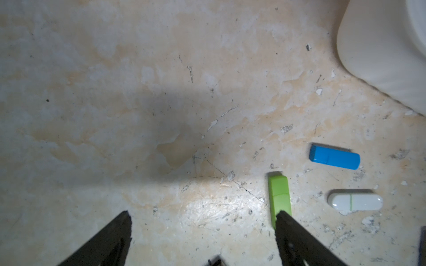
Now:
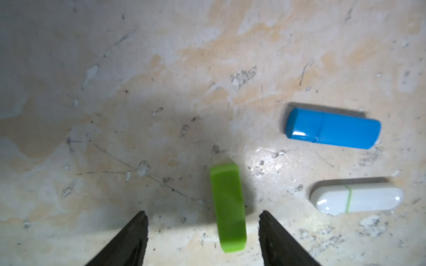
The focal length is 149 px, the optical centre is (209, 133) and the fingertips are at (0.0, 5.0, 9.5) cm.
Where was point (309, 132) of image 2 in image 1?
[322, 159]
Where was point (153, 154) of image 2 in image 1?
[237, 167]
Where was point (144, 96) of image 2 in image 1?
[237, 136]
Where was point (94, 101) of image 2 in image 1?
[212, 137]
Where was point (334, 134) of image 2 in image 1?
[336, 161]
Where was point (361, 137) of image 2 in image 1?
[350, 163]
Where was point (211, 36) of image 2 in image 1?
[271, 109]
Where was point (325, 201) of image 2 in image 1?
[337, 202]
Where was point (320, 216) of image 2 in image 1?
[335, 215]
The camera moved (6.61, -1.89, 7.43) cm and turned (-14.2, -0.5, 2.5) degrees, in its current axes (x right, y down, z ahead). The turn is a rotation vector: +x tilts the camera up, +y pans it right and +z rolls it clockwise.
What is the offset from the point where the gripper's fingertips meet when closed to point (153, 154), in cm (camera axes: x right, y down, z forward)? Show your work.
In image 1: (237, 167)
Lens distortion: small
Corrected for the turn = (237, 167) rotated by (14.2, 0.5, -2.5) degrees = (238, 128)
Shift in x = 238 - 153 = 85 px
Pixels from centre = 238 - 209 = 29 px
Depth = (focal length * move right - pixels from centre * move ahead) / shift = (149 * 6.61 - 29 * 7.43) / 85 = (984.89 - 215.47) / 85 = 769.42 / 85 = 9.1 cm
Right of the camera = (x - centre x) * depth / focal length = (153 - 209) * 9.1 / 149 = -3.4 cm
Down from the camera = (y - centre y) * depth / focal length = (154 - 133) * 9.1 / 149 = 1.3 cm
From the fingertips = (right, down, depth) - fingertips = (-3.4, 1.3, 9.1) - (0.0, 5.0, 9.5) = (-3.4, -3.7, -0.4) cm
Between the fingers? no
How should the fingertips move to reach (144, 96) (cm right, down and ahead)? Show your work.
In image 1: (237, 136)
Lens distortion: small
Corrected for the turn = (237, 136) rotated by (14.2, 0.5, -2.5) degrees = (238, 97)
Shift in x = 238 - 144 = 94 px
Pixels from centre = 238 - 209 = 29 px
Depth = (focal length * move right - pixels from centre * move ahead) / shift = (149 * 6.61 - 29 * 7.43) / 94 = (984.89 - 215.47) / 94 = 769.42 / 94 = 8.2 cm
Right of the camera = (x - centre x) * depth / focal length = (144 - 209) * 8.2 / 149 = -3.6 cm
Down from the camera = (y - centre y) * depth / focal length = (96 - 133) * 8.2 / 149 = -2.0 cm
From the fingertips = (right, down, depth) - fingertips = (-3.6, -2.0, 8.2) - (0.0, 5.0, 9.5) = (-3.6, -7.0, -1.3) cm
Between the fingers? no
